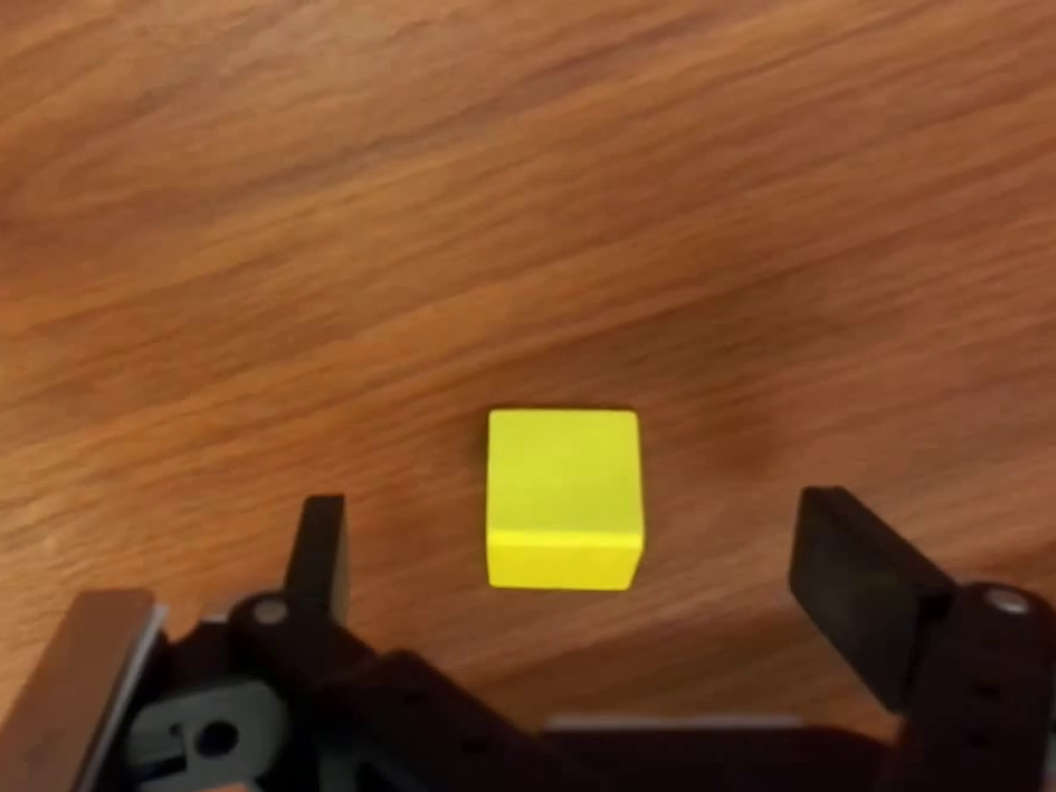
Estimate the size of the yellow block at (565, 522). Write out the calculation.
True span ≈ 3.8 cm
Edges: (565, 410), (565, 588)
Span in pixels = 588 − 410 = 178 px
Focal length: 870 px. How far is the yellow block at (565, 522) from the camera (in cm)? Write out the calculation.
Depth = focal length × true span ÷ span in pixels = 870 × 3.8 ÷ 178 = 18.6 cm
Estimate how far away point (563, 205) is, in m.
0.174
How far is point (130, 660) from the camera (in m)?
0.103
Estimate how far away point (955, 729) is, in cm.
8.4
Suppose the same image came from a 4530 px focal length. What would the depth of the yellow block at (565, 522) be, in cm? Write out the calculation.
Depth = focal length × true span ÷ span in pixels = 4530 × 3.8 ÷ 178 = 96.7 cm
